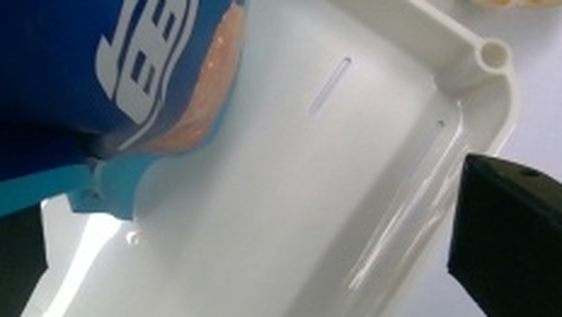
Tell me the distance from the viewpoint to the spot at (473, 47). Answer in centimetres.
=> 24.4 cm
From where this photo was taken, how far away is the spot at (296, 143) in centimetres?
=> 26.0 cm
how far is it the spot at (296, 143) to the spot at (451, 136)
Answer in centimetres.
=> 7.6 cm
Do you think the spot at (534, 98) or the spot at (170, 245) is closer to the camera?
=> the spot at (170, 245)
